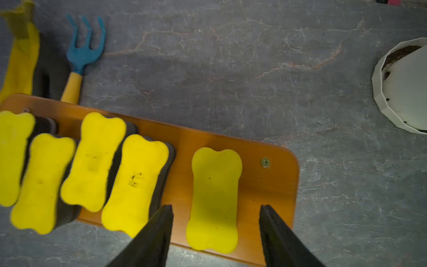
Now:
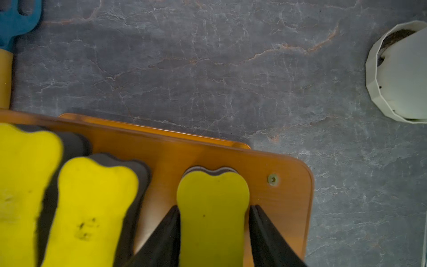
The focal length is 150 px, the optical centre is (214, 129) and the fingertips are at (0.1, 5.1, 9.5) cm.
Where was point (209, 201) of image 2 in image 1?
[213, 167]
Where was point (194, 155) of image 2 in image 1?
[205, 140]
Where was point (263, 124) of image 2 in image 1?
[271, 132]
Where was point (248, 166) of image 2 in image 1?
[245, 150]
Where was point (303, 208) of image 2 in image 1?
[290, 187]
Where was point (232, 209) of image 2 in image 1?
[230, 175]
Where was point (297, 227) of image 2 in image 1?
[285, 203]
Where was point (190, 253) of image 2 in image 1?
[199, 204]
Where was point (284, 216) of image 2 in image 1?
[274, 192]
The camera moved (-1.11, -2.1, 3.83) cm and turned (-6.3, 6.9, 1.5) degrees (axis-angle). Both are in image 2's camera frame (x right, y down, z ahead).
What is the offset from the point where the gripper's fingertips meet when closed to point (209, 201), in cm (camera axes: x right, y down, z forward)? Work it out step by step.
Match in image 1: (213, 167)
Lens distortion: small
Corrected for the turn = (213, 167) rotated by (6.3, -6.9, -1.5) degrees = (196, 150)
Disparity in y = 150 - 201 = -51 px
Pixels from centre = 150 - 129 = 21 px
Depth = (focal length × move down - pixels from centre × move ahead) / disparity = (150 × (-2.1) - 21 × 3.83) / (-51) = (-315 - 80.43) / (-51) = -395.43 / (-51) = 7.8 cm
Right of the camera ≈ -0.3 cm
Down from the camera ≈ 3.5 cm
From the fingertips = (right, down, depth) - fingertips = (-0.3, 3.5, 7.8) - (0.1, 5.1, 9.5) = (-0.4, -1.6, -1.7) cm
Between the fingers? no
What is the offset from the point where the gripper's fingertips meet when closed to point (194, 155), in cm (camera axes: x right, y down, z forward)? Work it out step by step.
Match in image 1: (205, 140)
Lens distortion: small
Corrected for the turn = (205, 140) rotated by (6.3, -6.9, -1.5) degrees = (187, 124)
Disparity in y = 124 - 155 = -31 px
Pixels from centre = 124 - 129 = -5 px
Depth = (focal length × move down - pixels from centre × move ahead) / disparity = (150 × (-2.1) - (-5) × 3.83) / (-31) = (-315 - (-19.15)) / (-31) = -295.85 / (-31) = 9.5 cm
Right of the camera ≈ -1.3 cm
Down from the camera ≈ 1.5 cm
From the fingertips = (right, down, depth) - fingertips = (-1.3, 1.5, 9.5) - (0.1, 5.1, 9.5) = (-1.4, -3.6, 0.0) cm
Between the fingers? no
